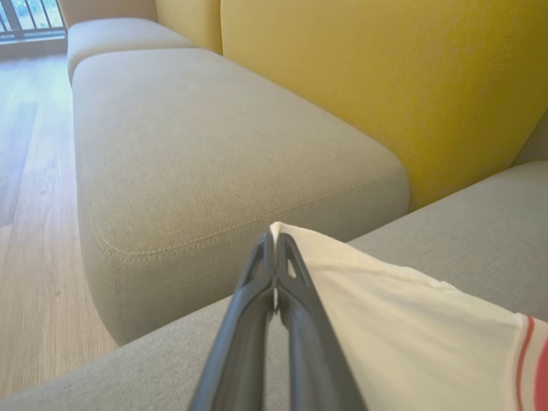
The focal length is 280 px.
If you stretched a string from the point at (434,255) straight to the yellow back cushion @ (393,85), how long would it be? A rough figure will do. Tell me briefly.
roughly 42 cm
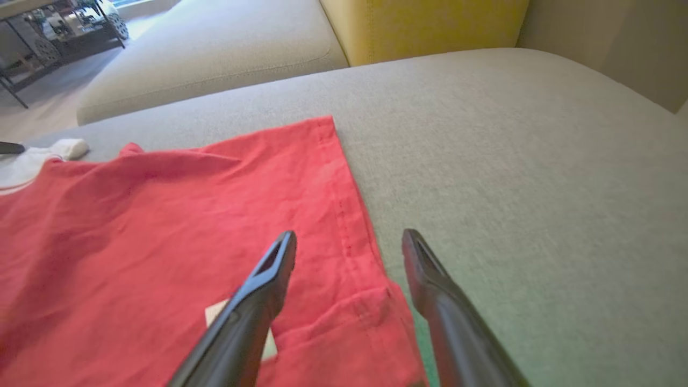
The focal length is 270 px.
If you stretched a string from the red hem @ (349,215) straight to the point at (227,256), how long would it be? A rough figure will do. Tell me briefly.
roughly 7 cm
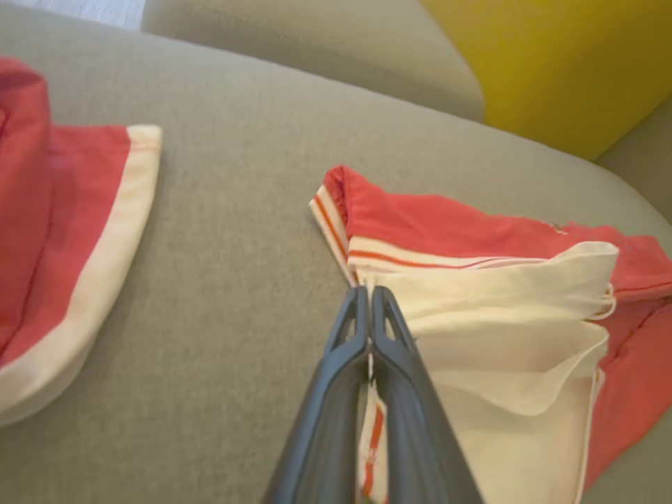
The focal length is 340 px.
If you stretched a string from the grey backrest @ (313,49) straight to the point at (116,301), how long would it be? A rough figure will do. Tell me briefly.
roughly 46 cm
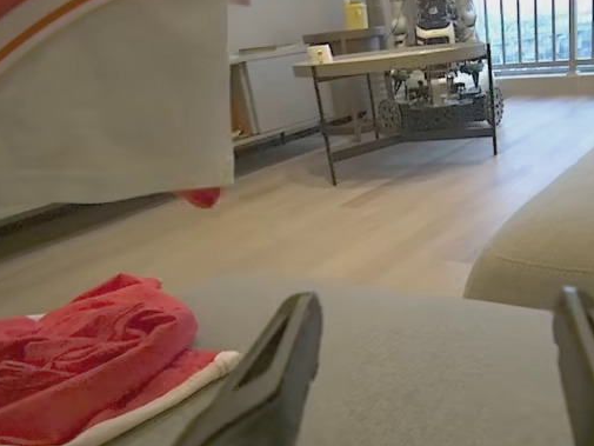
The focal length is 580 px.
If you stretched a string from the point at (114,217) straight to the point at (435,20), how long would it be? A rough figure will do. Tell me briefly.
roughly 176 cm
